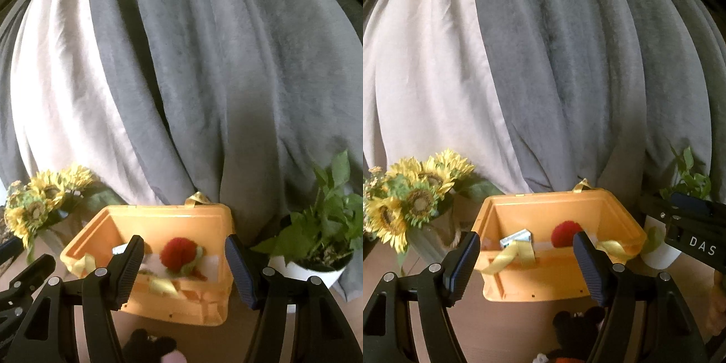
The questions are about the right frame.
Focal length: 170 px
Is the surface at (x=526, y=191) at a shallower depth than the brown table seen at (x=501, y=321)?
No.
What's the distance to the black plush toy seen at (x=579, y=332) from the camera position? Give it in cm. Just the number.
17.5
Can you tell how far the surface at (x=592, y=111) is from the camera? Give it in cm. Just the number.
34.5
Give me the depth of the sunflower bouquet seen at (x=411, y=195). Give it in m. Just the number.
0.206
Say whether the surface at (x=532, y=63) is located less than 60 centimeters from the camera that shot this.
Yes.
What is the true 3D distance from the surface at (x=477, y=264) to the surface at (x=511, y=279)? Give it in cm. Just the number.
7.0
